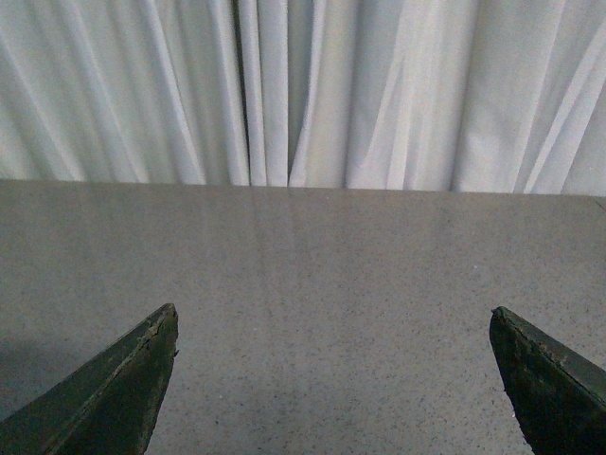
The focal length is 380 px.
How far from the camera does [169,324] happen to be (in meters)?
0.092

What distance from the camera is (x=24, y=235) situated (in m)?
0.576

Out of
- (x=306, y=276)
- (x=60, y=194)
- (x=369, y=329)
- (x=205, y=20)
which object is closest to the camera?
(x=369, y=329)

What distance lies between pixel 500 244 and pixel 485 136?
0.181 meters

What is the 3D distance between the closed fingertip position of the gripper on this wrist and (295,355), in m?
0.283

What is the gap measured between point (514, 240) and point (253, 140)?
1.422 feet

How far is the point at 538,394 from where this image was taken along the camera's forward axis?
8.0 cm

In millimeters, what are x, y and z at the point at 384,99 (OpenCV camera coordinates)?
(121, -197, 558)

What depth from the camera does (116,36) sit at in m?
0.612

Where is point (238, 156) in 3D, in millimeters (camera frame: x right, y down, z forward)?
(-116, -133, 670)

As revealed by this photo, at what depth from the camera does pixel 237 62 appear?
0.586 meters

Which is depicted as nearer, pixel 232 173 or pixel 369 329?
pixel 369 329

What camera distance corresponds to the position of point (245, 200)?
653 mm

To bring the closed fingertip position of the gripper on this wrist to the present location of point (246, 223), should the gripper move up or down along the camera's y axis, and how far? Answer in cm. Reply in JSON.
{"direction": "up", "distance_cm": 3.6}

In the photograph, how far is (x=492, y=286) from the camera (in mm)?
443

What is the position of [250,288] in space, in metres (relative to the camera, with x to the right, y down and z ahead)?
(-0.064, 0.068, 0.454)

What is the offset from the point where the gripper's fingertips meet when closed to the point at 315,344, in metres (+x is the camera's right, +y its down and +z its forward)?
(0.005, 0.090, 0.277)

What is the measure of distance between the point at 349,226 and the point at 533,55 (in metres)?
0.334

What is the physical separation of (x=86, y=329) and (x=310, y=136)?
43.2 centimetres

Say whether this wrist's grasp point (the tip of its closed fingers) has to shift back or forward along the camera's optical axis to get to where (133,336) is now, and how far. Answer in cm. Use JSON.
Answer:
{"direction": "back", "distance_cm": 1.8}

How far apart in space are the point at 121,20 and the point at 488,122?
1.958ft

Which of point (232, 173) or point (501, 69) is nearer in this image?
point (501, 69)

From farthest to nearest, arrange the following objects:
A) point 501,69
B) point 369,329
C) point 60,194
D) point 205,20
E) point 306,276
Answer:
point 60,194
point 205,20
point 501,69
point 306,276
point 369,329

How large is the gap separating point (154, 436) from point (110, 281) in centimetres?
23.7

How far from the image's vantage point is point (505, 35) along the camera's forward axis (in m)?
0.498

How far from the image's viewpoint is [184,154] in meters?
0.696

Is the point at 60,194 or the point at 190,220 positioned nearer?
the point at 190,220
